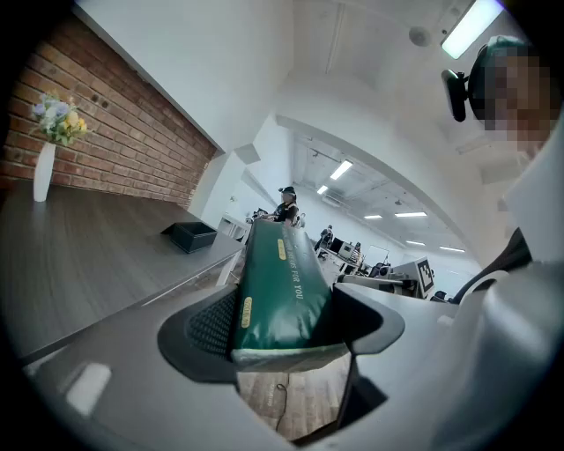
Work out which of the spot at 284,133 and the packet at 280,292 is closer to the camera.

Pretty sure it's the packet at 280,292.

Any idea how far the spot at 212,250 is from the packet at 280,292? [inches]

I'd say 21.6 inches.

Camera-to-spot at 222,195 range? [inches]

Approximately 46.4 inches.

